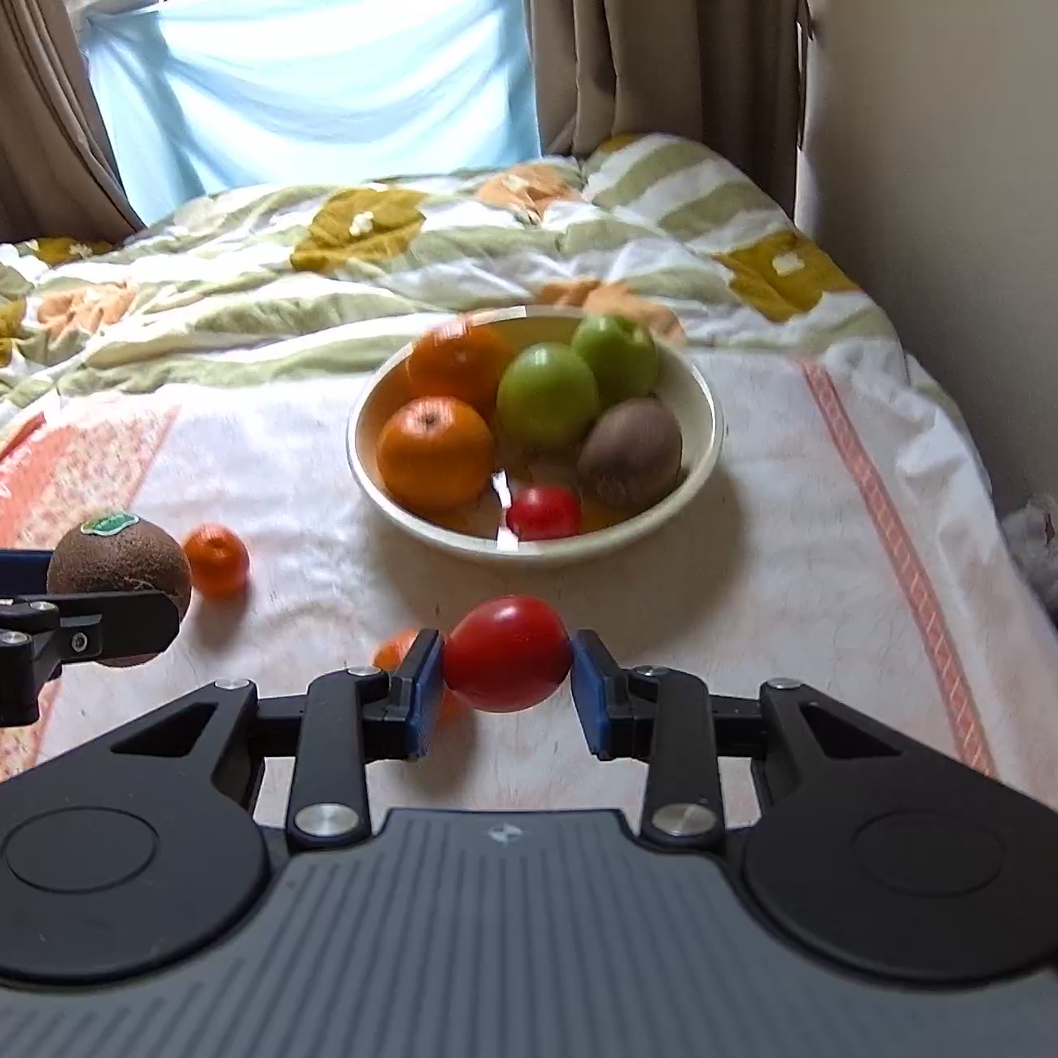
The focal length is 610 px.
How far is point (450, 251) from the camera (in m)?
0.848
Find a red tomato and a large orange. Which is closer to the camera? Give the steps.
Red tomato: at (509, 652), depth ≈ 13.0 cm
Large orange: at (437, 446), depth ≈ 28.9 cm
Depths: 13.0 < 28.9
Answer: red tomato
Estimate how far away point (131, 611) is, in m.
0.142
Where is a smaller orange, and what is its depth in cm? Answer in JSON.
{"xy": [216, 553], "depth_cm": 28.1}
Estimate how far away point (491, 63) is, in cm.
121.5
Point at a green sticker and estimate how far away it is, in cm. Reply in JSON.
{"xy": [111, 523], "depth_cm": 16.7}
